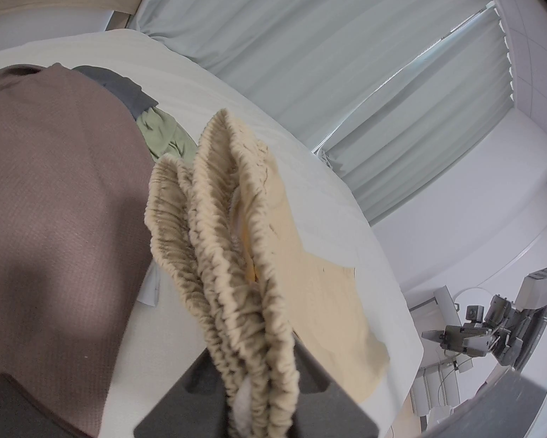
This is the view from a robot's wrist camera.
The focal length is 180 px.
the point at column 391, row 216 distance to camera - 200.3 centimetres.
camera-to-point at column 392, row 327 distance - 50.0 centimetres.
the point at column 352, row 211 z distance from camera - 104.2 centimetres.
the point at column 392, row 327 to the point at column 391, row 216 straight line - 184.9 centimetres.
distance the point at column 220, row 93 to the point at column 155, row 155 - 62.3 centimetres.
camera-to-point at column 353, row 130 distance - 127.7 centimetres.
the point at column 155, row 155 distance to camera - 18.6 centimetres.
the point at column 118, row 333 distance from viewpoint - 8.2 centimetres.
